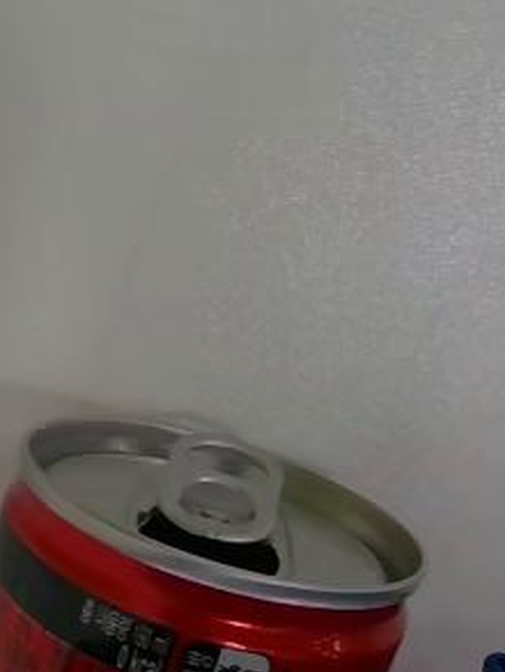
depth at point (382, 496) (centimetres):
14
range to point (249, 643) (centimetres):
9
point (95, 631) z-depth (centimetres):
9
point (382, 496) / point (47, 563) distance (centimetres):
6
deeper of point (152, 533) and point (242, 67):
point (242, 67)
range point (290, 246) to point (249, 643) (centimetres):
6
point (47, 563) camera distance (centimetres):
9
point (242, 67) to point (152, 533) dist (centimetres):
7
